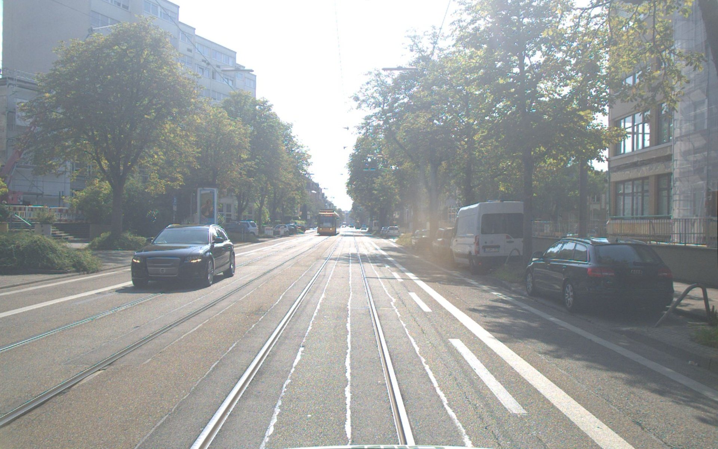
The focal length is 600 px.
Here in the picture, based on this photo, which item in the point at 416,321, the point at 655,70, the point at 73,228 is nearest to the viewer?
the point at 416,321

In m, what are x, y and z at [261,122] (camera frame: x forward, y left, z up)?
(59.77, 10.28, 9.24)

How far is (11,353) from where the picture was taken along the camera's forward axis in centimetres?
694

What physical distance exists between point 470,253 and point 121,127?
16432 mm

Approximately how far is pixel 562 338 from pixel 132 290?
954cm

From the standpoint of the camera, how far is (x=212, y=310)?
10.6 m

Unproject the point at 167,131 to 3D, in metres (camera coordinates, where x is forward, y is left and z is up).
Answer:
(32.56, 10.64, 4.58)

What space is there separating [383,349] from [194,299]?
5872 mm

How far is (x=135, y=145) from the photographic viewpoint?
93.0 ft

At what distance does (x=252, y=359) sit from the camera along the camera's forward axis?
6731mm

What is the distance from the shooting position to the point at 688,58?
10806 millimetres

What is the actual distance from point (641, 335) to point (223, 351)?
20.5 ft

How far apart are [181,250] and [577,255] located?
9086mm

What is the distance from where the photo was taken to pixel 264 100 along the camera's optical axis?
61.9 m

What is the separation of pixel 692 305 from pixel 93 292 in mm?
12435

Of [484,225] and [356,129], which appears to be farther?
[356,129]

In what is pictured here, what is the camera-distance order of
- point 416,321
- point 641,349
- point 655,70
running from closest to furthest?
1. point 641,349
2. point 416,321
3. point 655,70

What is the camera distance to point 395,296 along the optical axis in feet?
42.3

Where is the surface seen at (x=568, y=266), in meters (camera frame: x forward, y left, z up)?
(12.17, -4.11, -0.87)

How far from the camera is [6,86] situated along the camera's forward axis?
1822 inches

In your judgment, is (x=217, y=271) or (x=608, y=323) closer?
(x=608, y=323)

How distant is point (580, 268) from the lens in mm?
11578

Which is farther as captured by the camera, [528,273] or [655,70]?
[528,273]
